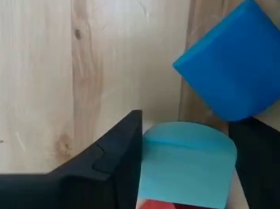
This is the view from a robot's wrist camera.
Q1. Find the distance between the light blue block at (x=186, y=165) and the camera.
A1. about 3.7 in

Q2. Width of the light blue block at (x=186, y=165) please.
A2. about 1.3 in

